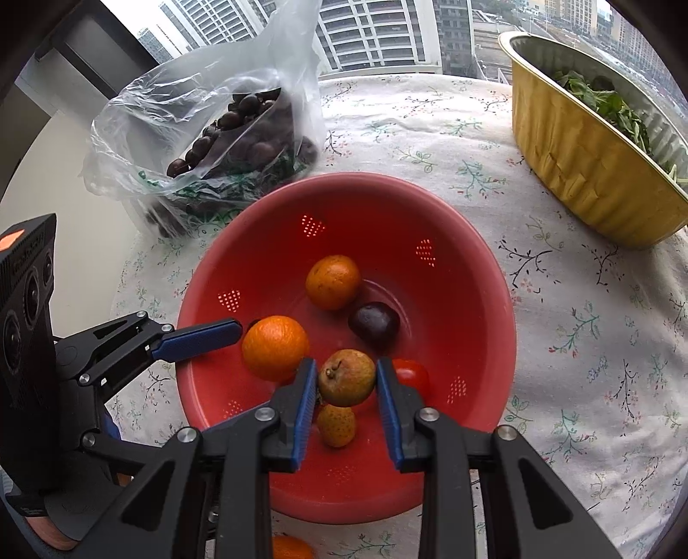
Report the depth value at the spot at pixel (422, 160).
20.2 centimetres
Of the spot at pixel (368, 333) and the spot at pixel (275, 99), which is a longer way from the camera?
the spot at pixel (275, 99)
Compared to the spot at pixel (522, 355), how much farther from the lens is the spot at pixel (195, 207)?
8.0 centimetres
